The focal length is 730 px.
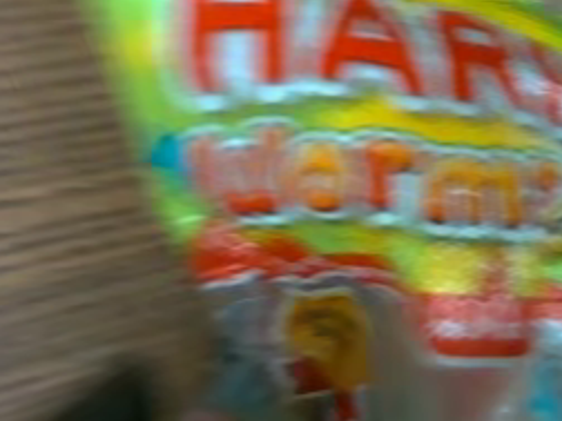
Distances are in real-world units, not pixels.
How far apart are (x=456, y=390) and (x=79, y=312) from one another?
0.08m

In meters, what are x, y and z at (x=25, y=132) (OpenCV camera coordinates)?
(-0.044, -0.014, 0.141)

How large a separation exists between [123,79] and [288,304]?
53 mm

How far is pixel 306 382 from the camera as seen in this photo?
145mm

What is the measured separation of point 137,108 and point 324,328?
5.5 centimetres

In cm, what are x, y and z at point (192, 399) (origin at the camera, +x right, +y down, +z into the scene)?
(-1.6, 3.7, 15.2)

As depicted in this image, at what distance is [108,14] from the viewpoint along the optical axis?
0.14m

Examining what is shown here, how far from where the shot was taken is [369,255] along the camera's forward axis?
0.15 meters

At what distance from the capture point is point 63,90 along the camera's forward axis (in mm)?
141

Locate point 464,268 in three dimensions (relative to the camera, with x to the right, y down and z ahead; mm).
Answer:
(39, 13, 152)

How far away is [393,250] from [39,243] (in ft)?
0.22

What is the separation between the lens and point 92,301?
0.15 meters

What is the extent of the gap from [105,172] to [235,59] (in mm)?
32

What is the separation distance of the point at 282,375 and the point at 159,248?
0.03m

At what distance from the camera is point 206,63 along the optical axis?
0.450 ft

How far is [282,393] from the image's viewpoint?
14.5 centimetres

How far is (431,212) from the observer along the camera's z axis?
14.9 centimetres

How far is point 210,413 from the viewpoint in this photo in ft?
0.49
